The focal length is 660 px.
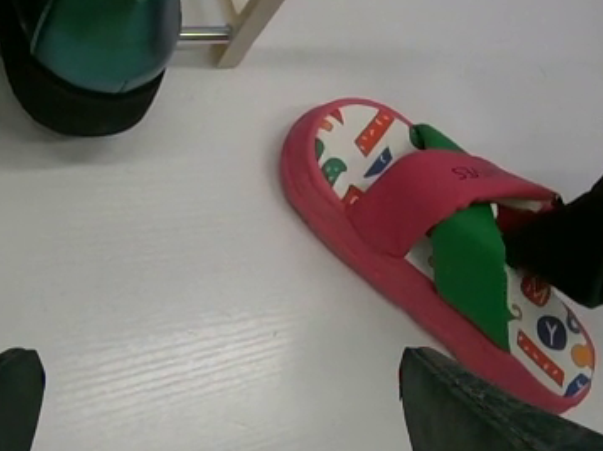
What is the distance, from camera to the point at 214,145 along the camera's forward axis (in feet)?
1.319

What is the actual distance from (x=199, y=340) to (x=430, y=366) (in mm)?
240

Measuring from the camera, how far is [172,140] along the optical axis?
15.27 inches

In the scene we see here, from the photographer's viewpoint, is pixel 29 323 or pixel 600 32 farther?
pixel 600 32

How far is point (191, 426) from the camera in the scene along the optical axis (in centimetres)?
33.1

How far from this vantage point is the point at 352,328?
0.405 metres

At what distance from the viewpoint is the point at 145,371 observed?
33.0cm

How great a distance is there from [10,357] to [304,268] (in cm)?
28.1

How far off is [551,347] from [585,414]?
8.7 cm

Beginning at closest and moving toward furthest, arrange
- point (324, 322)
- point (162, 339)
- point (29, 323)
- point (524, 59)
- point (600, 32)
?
point (29, 323)
point (162, 339)
point (324, 322)
point (524, 59)
point (600, 32)

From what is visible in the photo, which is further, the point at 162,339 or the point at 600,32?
the point at 600,32

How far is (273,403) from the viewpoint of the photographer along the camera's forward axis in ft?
1.182

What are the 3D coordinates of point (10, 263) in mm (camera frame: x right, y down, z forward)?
(-144, 18, 315)

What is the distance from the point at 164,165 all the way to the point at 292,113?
4.05 inches

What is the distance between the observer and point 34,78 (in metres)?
0.296

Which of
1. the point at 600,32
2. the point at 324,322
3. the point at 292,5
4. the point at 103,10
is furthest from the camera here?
the point at 600,32

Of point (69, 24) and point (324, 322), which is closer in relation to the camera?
point (69, 24)

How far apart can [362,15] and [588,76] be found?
0.825ft

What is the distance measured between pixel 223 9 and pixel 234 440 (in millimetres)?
259

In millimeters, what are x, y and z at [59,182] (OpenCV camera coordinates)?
(-128, -23, 344)

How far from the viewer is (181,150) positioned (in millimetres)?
388

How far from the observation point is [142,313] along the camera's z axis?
34.0cm

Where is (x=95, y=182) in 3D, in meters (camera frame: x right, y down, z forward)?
(-0.112, -0.023, 0.354)
